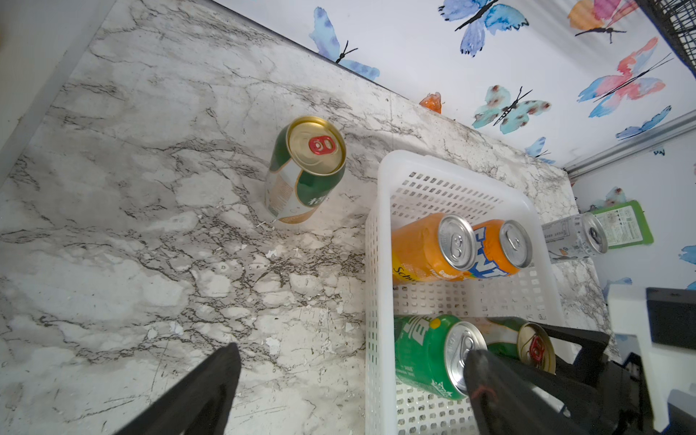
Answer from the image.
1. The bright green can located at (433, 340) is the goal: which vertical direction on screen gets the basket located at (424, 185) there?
Down.
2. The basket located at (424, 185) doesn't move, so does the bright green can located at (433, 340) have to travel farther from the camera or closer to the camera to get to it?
Farther.
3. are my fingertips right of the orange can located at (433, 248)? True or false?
False.
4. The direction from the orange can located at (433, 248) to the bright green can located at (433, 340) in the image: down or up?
Down.
